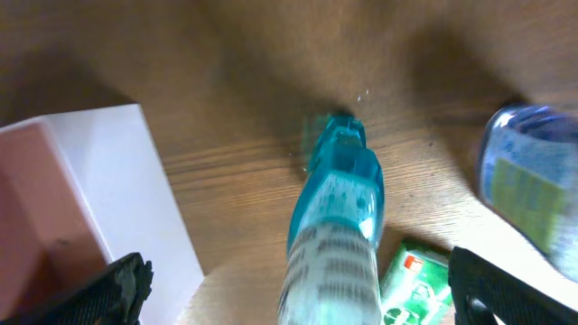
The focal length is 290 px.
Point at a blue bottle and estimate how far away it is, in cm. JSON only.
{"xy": [330, 293], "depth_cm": 8.1}
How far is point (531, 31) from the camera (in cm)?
19.9
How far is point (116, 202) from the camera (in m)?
0.222
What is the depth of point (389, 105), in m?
0.229
